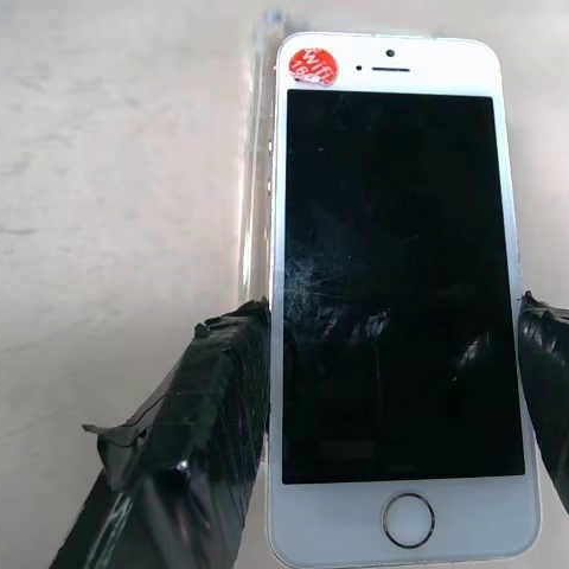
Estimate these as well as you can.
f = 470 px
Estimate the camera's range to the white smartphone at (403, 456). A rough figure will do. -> 9 centimeters.
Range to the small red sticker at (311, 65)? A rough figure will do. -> 11 centimeters.
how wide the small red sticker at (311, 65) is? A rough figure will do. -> 1 centimeter.
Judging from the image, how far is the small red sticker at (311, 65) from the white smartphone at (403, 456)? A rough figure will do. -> 9 centimeters.
